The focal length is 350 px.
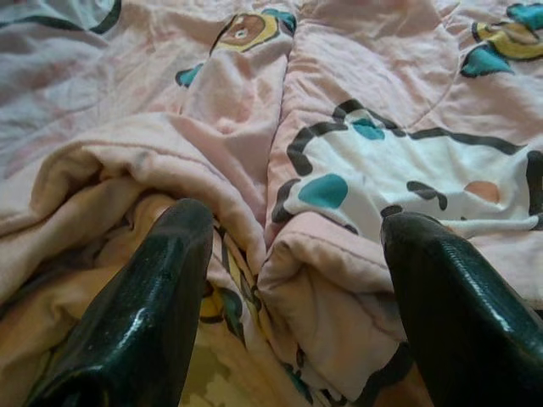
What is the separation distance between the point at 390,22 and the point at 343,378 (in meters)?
0.345

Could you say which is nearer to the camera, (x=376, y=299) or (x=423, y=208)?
(x=376, y=299)

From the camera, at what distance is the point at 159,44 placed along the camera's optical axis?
33.3 centimetres

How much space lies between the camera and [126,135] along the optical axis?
0.651 feet

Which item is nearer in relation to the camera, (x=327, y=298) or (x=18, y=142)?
(x=327, y=298)

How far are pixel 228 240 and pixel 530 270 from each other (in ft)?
0.587

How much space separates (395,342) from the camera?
0.177m

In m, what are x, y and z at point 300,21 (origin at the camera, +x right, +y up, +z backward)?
(0.031, 0.187, -0.351)

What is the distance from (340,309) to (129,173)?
13.6 cm

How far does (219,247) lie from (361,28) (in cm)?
29.5

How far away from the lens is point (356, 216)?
19.4cm

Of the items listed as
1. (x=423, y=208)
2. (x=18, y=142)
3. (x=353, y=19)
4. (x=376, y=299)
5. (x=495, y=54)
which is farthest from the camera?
(x=353, y=19)

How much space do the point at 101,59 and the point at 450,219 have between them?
332 millimetres

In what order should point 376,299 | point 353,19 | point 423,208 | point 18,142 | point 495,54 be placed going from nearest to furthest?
point 376,299, point 423,208, point 18,142, point 495,54, point 353,19

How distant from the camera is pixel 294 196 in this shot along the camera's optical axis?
19.6cm

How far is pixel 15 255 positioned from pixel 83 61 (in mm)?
217

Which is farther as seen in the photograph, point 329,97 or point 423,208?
point 329,97

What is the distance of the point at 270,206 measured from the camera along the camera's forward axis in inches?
8.24

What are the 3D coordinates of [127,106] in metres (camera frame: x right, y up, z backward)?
(-0.121, 0.081, -0.286)

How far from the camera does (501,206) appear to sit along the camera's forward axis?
230mm

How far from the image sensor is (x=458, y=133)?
0.898 feet

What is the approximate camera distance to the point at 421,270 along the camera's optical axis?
7.7 cm

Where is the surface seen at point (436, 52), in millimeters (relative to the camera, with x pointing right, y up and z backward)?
(158, 144, -323)
